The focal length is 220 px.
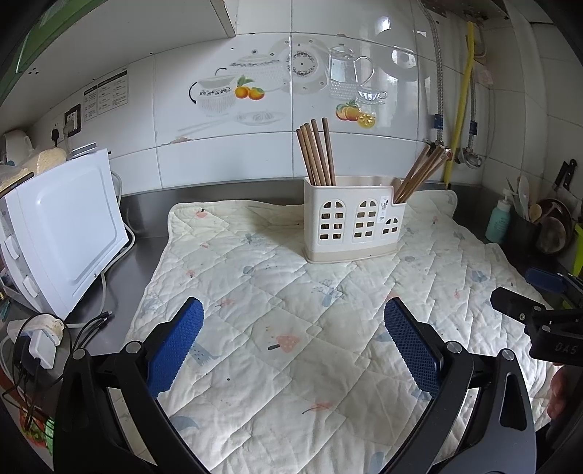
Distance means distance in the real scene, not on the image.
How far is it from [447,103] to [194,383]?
805mm

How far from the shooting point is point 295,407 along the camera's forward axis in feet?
0.57

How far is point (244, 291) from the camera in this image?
33.4cm

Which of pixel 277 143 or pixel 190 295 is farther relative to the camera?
pixel 277 143

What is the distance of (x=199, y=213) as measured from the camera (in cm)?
48.7

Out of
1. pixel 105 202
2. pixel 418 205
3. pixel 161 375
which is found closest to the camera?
pixel 161 375

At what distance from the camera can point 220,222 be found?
0.50 meters

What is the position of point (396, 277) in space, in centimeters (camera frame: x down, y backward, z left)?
(7.2, -35.7, -17.7)

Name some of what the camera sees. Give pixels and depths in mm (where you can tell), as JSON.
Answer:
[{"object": "white appliance", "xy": [62, 233]}, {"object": "quilted mat", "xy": [292, 310], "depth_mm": 299}, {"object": "cream utensil holder", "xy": [355, 224], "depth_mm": 377}]

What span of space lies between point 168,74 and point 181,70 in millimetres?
35

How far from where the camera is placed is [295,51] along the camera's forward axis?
1.229 feet

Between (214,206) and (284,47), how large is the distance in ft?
1.32

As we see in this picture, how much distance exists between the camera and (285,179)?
1.636 ft

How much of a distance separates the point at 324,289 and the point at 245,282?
0.13 m

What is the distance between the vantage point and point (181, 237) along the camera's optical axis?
480mm

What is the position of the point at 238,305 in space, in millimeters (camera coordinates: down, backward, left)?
(101, -307, 81)

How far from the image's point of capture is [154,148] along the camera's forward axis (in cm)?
43.8

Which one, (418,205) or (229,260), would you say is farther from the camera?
(418,205)
